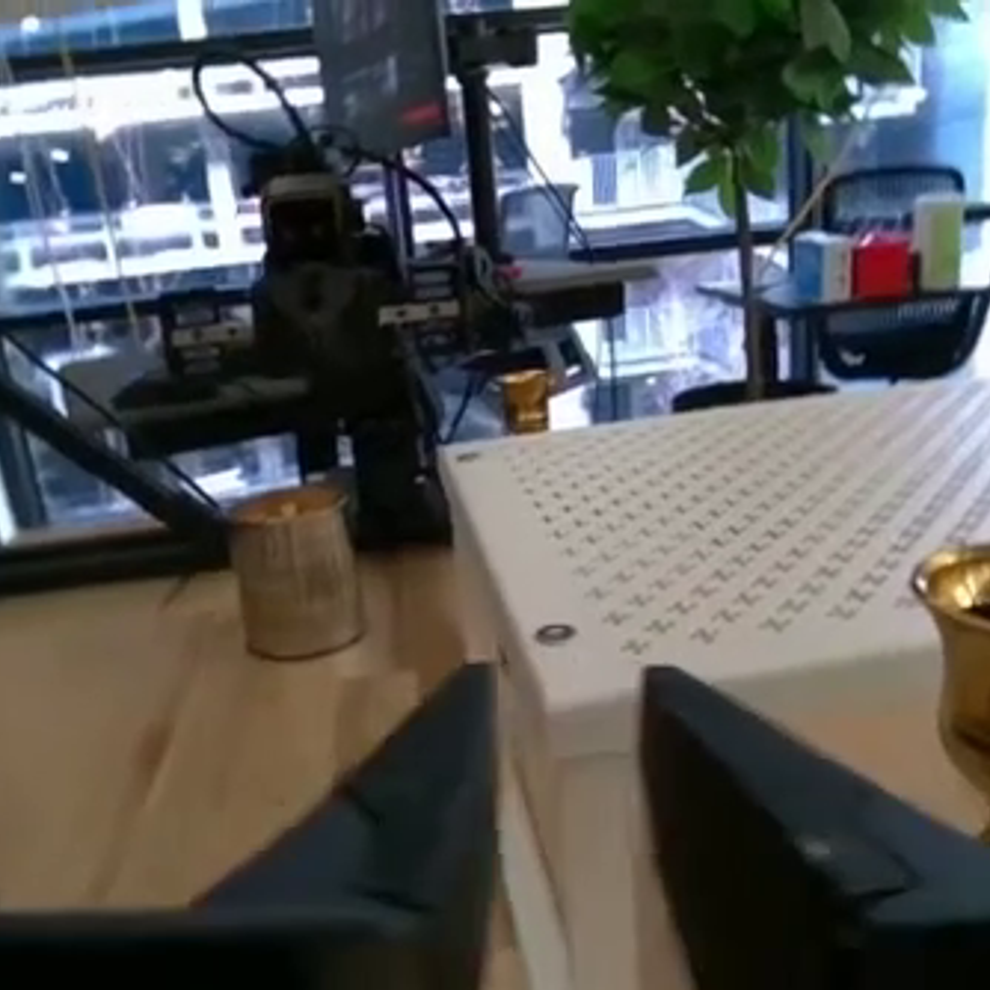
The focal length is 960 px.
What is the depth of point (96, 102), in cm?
329.2
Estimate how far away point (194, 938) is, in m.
0.034
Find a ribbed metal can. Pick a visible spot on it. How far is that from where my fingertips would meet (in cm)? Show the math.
Where the fingertips would meet: at (587, 696), depth ~ 10.9 cm
Ribbed metal can: at (291, 552), depth ~ 56.8 cm
Forward = object depth - fingertip depth = 56.8 - 10.9 = 45.9 cm
Right of the fingertips ~ -13.0 cm
Down from the fingertips ~ -0.7 cm
Total distance = sqrt(forward**2 + right**2 + down**2) = sqrt(45.9**2 + (-13.0)**2 + (-0.7)**2) = 47.7 cm
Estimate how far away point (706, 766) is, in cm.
8.1
